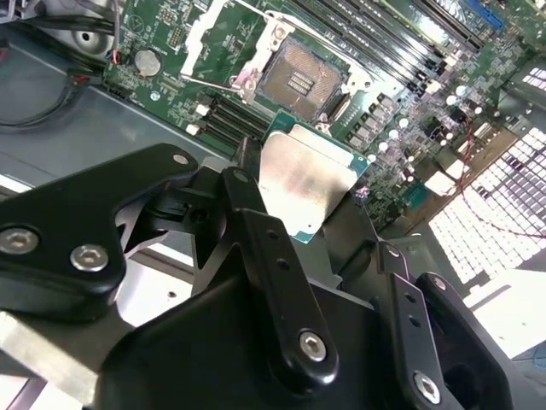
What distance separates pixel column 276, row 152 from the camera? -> In camera coordinates, pixel column 276, row 152 has a depth of 5.5 inches.
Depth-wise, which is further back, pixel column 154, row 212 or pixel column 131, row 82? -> Of pixel column 154, row 212 and pixel column 131, row 82, the more remote from the camera is pixel column 131, row 82.
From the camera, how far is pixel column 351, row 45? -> Pixel column 351, row 45 is at a depth of 10.3 inches.
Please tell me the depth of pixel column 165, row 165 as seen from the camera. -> The estimated depth of pixel column 165, row 165 from the camera is 3.8 inches.
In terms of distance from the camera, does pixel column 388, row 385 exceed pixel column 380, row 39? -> No.
